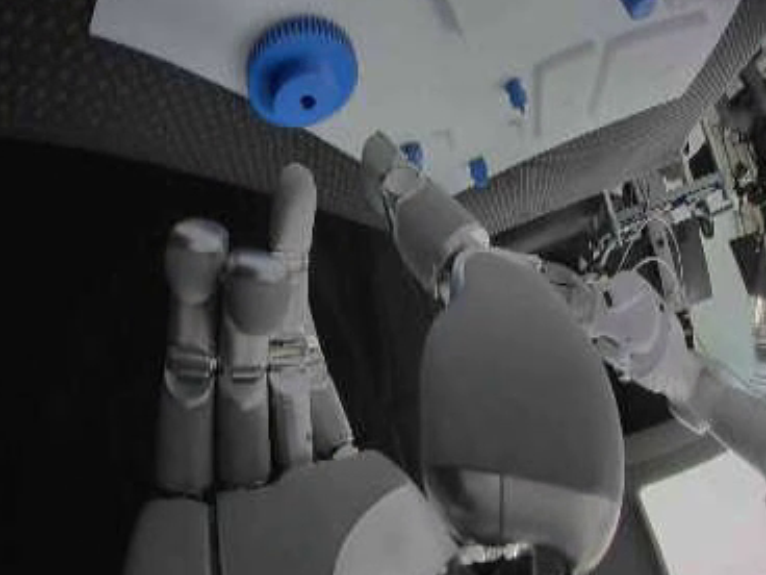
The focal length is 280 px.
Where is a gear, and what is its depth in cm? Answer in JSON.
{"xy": [302, 67], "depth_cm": 11.9}
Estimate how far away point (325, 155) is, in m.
0.235
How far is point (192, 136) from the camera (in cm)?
16.6
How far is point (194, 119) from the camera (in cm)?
15.4
